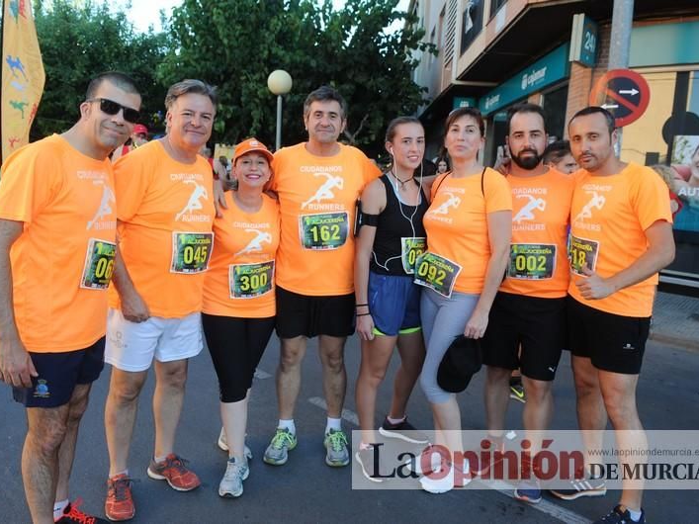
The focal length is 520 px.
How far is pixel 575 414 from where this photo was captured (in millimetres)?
4025

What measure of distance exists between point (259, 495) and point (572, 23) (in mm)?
8402

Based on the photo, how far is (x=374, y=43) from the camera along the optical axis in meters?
14.2

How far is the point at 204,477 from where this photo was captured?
2.97m

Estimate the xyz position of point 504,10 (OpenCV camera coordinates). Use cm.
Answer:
(275, -447, 926)

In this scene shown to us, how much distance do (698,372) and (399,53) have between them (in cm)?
1197

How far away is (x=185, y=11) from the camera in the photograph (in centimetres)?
1381

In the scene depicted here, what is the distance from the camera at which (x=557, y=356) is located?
288 cm

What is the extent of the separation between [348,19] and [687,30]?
8381 millimetres

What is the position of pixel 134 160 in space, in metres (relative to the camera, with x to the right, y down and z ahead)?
(-1.06, -0.50, 2.52)

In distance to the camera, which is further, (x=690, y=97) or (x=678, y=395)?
(x=690, y=97)

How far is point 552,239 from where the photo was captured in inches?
111

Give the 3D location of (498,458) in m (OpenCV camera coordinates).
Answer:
(0.93, 1.22, 3.24)

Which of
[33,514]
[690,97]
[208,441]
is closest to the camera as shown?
[33,514]

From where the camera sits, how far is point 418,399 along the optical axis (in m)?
4.13

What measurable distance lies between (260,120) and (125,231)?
1253cm

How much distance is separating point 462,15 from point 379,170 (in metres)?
12.0

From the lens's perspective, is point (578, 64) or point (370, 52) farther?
point (370, 52)

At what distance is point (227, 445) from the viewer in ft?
10.4

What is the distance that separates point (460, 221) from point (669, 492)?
2005 millimetres

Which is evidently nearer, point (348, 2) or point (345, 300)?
point (345, 300)

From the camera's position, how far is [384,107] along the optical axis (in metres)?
14.7

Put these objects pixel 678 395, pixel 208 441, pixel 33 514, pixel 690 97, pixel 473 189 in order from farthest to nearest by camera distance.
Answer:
pixel 690 97, pixel 678 395, pixel 208 441, pixel 473 189, pixel 33 514
